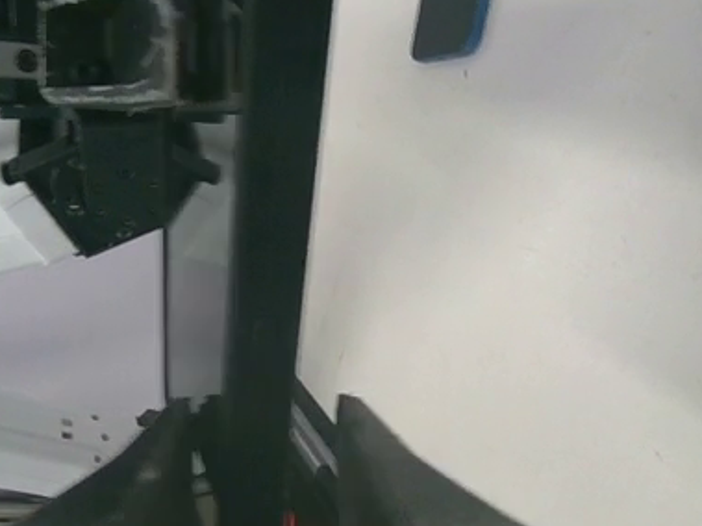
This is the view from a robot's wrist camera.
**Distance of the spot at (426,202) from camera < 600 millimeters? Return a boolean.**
true

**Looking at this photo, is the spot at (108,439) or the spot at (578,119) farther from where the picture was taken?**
the spot at (108,439)

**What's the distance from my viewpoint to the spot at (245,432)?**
111 millimeters

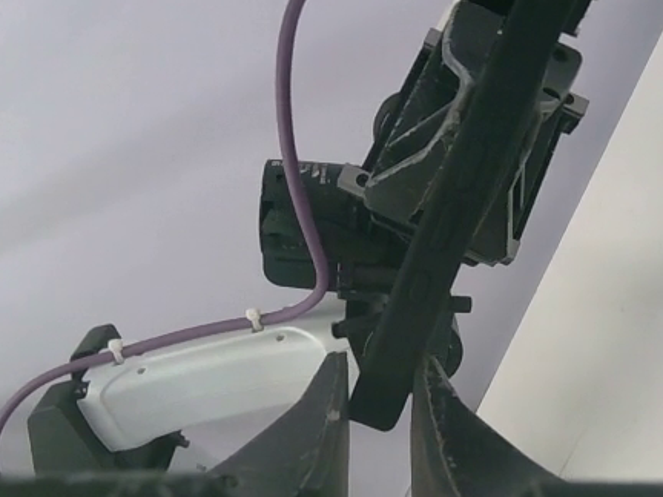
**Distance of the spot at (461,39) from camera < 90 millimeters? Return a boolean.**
false

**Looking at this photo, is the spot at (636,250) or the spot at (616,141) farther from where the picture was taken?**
the spot at (616,141)

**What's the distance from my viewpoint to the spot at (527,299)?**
800 millimeters

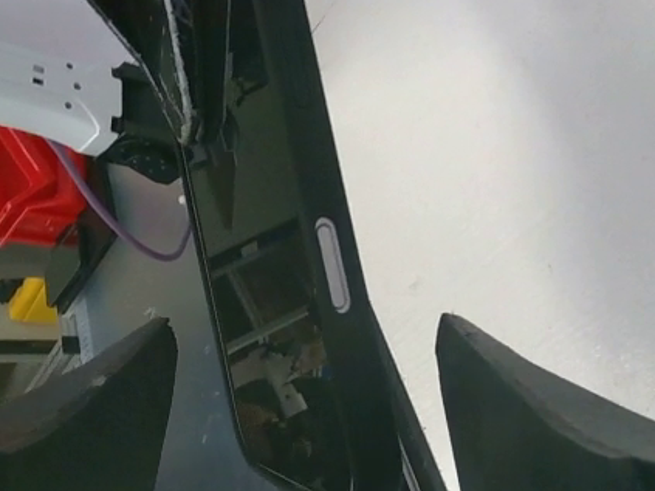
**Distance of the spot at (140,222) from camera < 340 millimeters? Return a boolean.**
false

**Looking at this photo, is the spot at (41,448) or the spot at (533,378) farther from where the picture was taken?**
the spot at (533,378)

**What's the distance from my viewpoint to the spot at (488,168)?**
394 millimeters

